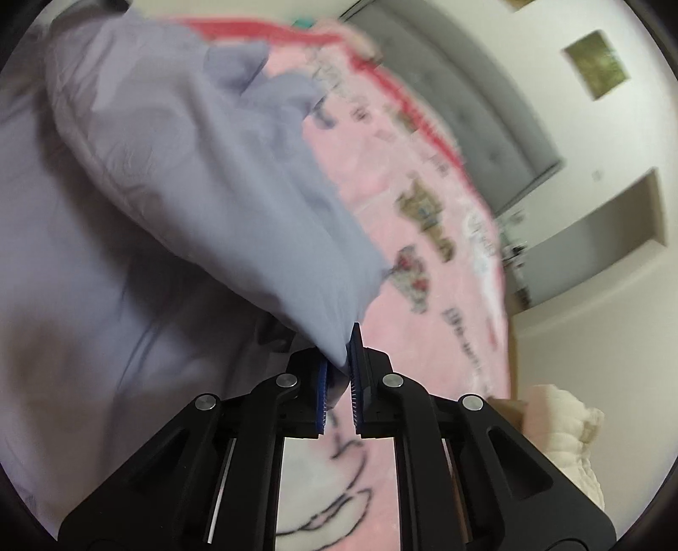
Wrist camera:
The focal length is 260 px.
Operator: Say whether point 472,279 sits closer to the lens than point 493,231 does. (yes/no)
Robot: yes
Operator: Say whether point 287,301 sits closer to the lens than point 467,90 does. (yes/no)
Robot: yes
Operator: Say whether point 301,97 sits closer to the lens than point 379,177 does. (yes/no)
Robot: yes
